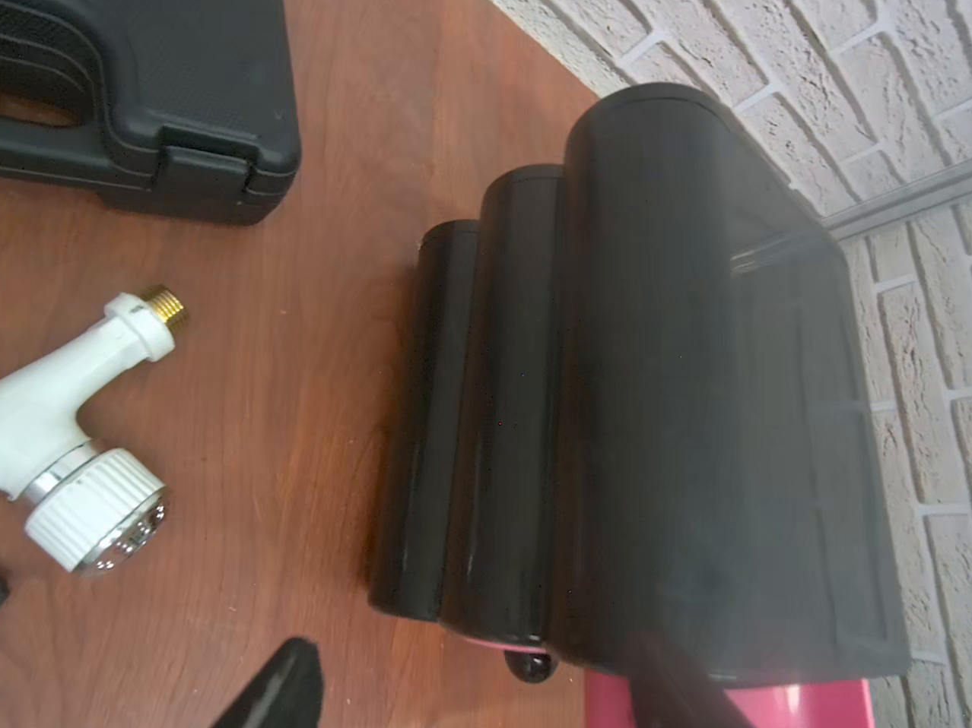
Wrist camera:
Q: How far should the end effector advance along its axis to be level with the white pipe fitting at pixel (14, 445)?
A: About 3.1in along the axis.
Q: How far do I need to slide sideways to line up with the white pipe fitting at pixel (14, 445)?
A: For the white pipe fitting at pixel (14, 445): 6.2in left.
